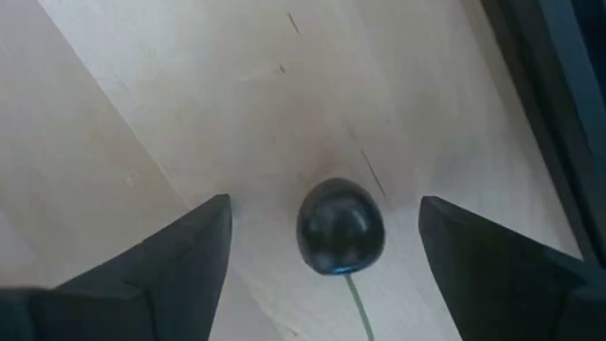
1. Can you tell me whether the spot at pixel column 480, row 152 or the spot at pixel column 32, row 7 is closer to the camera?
Pretty sure it's the spot at pixel column 32, row 7.
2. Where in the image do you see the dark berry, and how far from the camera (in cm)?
column 340, row 226, 10.1 centimeters
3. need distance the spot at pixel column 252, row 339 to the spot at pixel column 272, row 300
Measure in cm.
Estimated: 1.7 centimeters.
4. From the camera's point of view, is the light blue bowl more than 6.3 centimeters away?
There isn't a light blue bowl in this view.
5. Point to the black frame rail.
column 562, row 67
